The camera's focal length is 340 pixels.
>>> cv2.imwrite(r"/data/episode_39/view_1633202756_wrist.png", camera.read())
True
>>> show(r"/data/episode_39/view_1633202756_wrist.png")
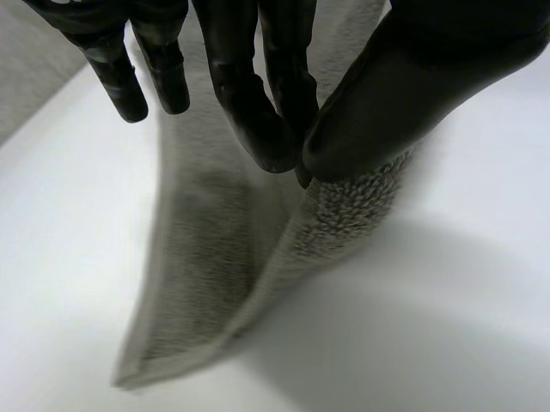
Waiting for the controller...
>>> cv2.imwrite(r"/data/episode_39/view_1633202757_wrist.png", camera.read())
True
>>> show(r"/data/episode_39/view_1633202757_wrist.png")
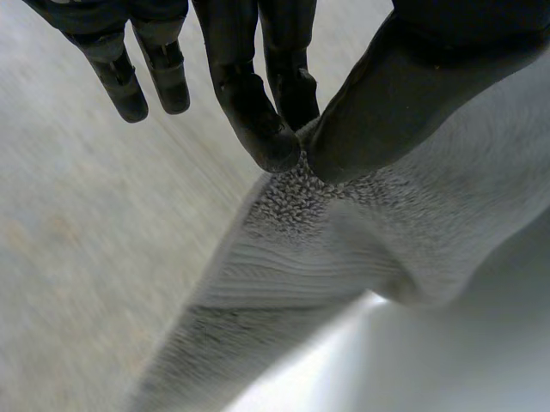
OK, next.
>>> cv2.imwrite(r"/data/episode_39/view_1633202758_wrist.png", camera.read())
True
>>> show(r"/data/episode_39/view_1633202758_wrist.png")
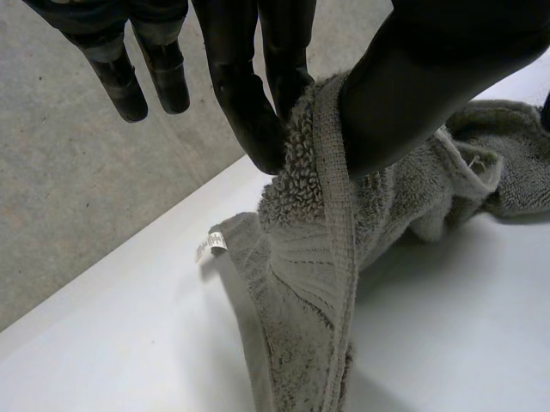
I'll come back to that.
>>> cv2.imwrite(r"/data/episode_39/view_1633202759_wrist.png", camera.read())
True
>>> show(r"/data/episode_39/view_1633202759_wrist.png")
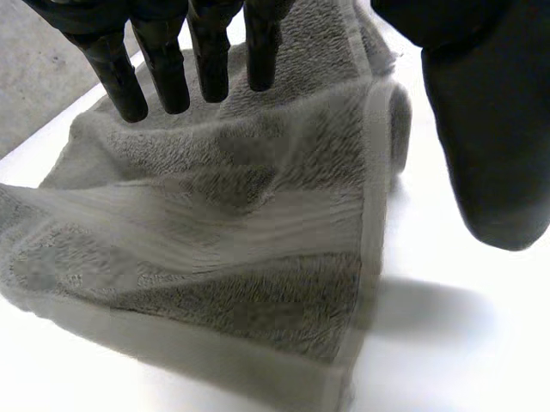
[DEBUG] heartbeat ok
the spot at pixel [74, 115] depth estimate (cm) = 61.0
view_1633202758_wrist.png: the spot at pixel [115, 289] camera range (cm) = 50.3
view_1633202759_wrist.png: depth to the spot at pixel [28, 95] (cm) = 61.7
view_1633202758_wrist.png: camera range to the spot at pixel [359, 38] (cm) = 94.2
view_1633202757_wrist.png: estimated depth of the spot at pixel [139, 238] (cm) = 57.8
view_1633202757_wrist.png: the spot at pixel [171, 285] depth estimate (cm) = 58.1
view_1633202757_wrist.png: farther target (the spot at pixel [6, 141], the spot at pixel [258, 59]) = spot at pixel [258, 59]
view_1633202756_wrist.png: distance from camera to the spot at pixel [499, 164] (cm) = 13.7
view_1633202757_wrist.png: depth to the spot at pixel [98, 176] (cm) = 57.3
